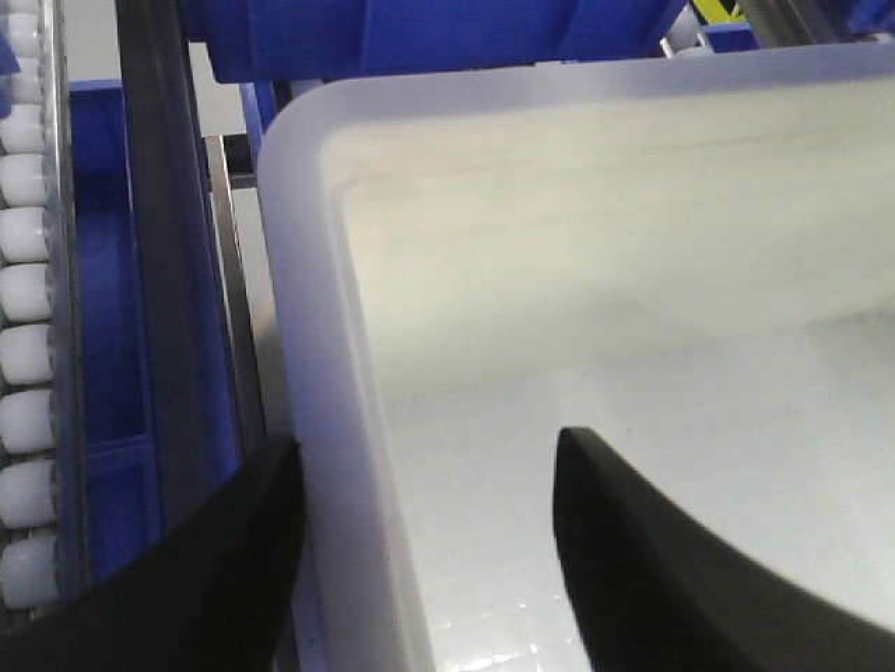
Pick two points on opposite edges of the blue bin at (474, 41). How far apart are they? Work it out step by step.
Physical size ≈ 29.3 cm
Endpoints: (207, 41), (657, 41)
Size in the image = 657 − 207 = 450 px
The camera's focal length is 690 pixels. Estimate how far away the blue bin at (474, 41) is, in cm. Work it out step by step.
Depth = focal length × physical size ÷ size in the image = 690 × 29.3 ÷ 450 = 44.9 cm
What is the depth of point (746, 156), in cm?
22.0
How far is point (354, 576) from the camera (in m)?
0.120
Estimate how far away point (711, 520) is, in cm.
35.5
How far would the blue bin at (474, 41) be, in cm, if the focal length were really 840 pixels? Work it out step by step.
Depth = focal length × physical size ÷ size in the image = 840 × 29.3 ÷ 450 = 54.7 cm
